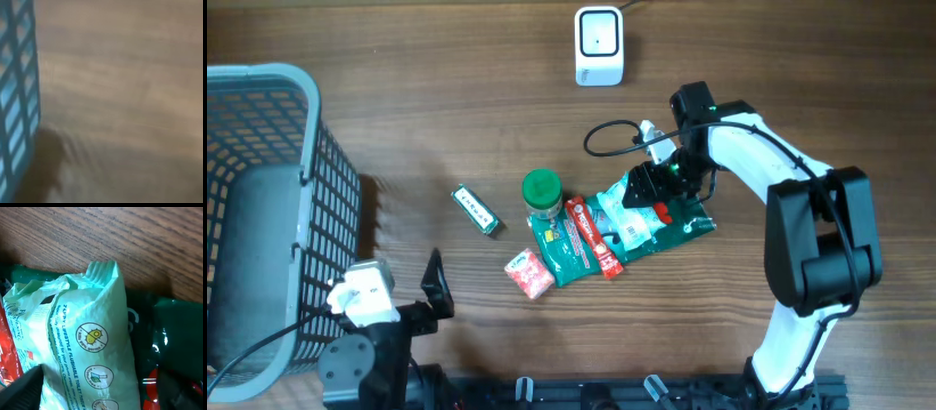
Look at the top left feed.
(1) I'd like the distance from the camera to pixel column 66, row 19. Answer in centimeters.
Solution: 55.9 cm.
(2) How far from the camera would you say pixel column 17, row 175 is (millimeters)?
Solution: 357 mm.
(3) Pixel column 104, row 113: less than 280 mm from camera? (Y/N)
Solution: N.
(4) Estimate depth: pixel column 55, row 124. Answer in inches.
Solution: 16.6 in.
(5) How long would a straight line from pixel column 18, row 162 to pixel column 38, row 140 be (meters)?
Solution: 0.070 m.
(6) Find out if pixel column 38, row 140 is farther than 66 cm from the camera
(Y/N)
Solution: N.
